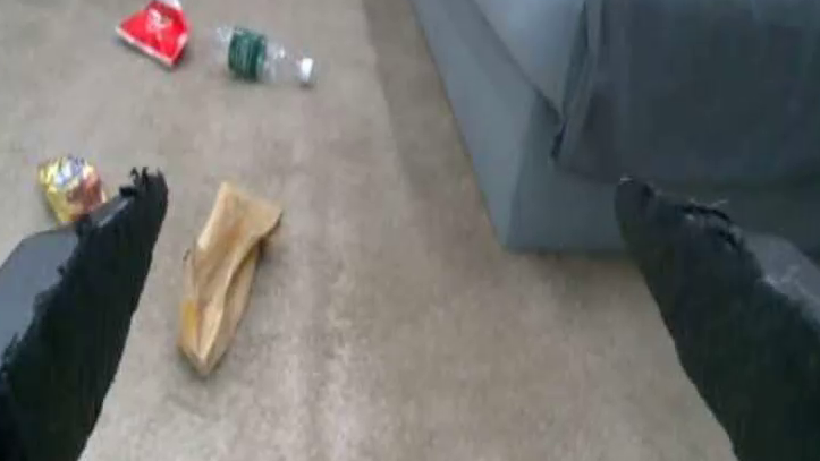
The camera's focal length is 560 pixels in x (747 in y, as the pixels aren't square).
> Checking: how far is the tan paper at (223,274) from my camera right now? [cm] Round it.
60 cm.
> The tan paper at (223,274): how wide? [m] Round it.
0.08 m.
